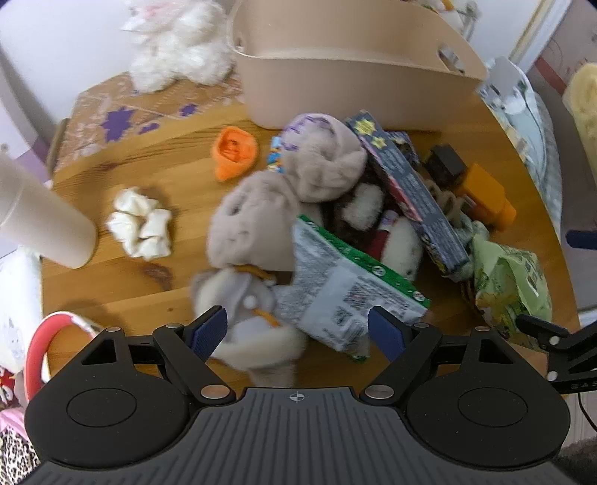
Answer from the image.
Tell me the distance from the camera to the point at (x=168, y=175).
Answer: 29.7 cm
How far off is the point at (x=436, y=309) from whoever took this picture?
Answer: 25.7 cm
is the point at (x=158, y=162) behind the point at (x=142, y=346) depth-wise
Answer: Yes
Give me the difference in range between the point at (x=420, y=42) and the point at (x=347, y=112), the first being farther.
Answer: 5.2 cm
